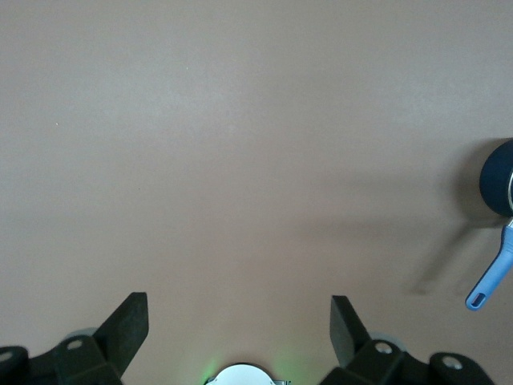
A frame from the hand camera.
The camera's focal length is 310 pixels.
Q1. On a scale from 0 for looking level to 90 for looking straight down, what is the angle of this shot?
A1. Around 79°.

